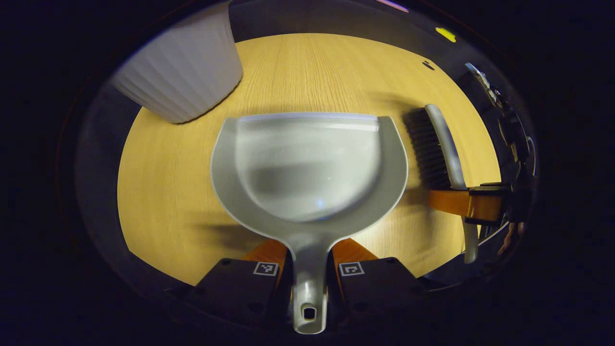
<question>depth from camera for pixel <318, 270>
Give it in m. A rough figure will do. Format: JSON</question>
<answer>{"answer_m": 0.09}</answer>
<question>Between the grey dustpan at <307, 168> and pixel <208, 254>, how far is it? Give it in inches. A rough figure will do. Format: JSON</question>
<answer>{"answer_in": 6}</answer>
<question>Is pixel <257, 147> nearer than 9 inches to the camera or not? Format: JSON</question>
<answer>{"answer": true}</answer>
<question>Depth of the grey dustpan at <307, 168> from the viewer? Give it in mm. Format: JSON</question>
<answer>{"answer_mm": 140}</answer>
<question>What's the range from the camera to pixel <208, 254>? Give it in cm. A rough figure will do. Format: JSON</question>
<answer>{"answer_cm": 13}</answer>
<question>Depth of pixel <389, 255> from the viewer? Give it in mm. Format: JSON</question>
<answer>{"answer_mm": 137}</answer>
